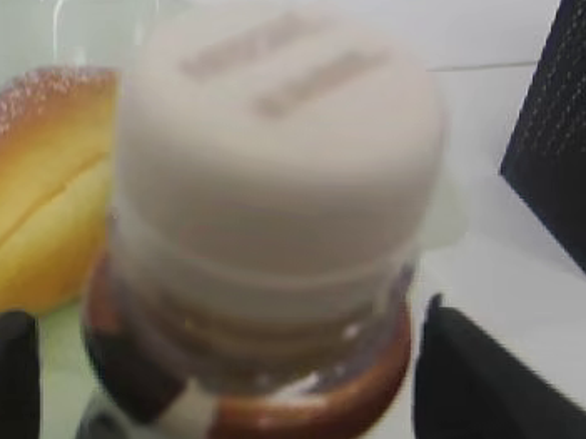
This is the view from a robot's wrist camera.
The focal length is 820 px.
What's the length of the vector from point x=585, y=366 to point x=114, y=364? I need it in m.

0.235 metres

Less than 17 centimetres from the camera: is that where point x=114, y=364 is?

yes

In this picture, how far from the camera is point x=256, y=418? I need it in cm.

8.4 centimetres

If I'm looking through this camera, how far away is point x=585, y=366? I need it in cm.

28.9 centimetres

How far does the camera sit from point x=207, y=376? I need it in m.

0.083 metres

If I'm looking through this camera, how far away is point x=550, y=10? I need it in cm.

50.8 centimetres

